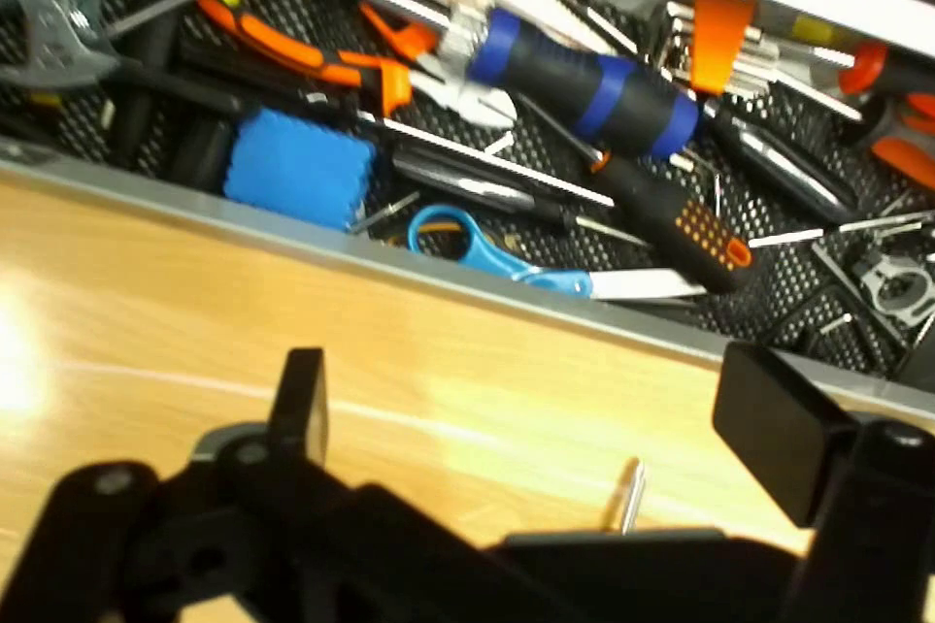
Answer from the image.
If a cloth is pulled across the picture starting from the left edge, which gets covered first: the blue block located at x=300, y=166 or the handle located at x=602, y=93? The blue block
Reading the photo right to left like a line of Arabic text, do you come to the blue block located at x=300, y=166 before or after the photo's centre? After
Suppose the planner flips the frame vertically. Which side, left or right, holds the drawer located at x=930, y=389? Right
